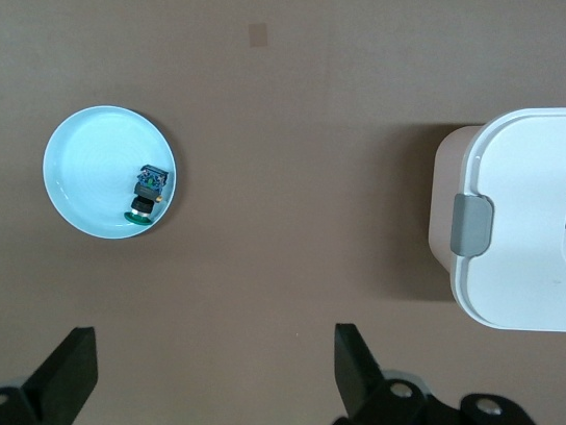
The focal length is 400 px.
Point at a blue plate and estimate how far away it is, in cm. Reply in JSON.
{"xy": [80, 169], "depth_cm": 57.1}
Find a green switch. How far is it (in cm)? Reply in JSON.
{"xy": [147, 195], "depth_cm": 54.2}
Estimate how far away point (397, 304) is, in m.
0.59
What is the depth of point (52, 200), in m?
0.56
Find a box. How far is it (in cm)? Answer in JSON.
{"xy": [521, 227], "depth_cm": 40.8}
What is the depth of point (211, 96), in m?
0.55
